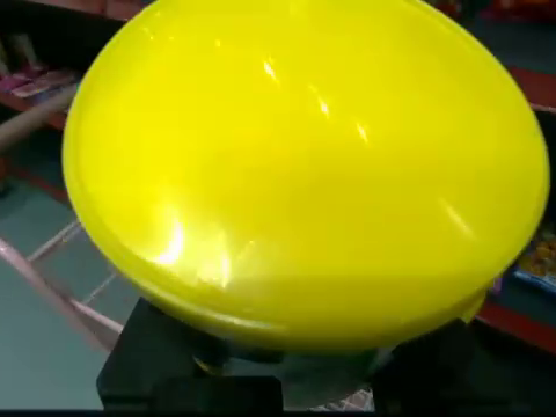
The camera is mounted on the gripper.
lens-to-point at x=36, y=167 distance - 6 feet.
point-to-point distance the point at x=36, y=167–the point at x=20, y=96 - 2 feet.
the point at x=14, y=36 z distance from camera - 4 feet.
